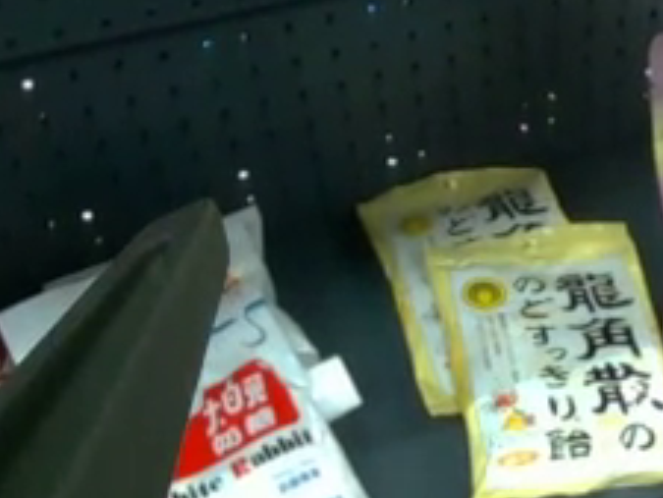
If I'm looking through this camera, how far away is the point at (x=266, y=222)? -> The estimated depth of the point at (x=266, y=222) from the camera is 68.2cm.
i need the depth for the white bag near (x=228, y=470) -> The distance from the camera to the white bag near (x=228, y=470) is 51.3cm.
Find the depth of the point at (x=505, y=7). -> The depth at the point at (x=505, y=7) is 62.3cm.
The point at (x=623, y=139) is how far from the camera? -> From the viewpoint of this photo, the point at (x=623, y=139) is 70.7cm away.
Depth to the point at (x=83, y=219), please. -> In camera coordinates, the point at (x=83, y=219) has a depth of 65.0cm.
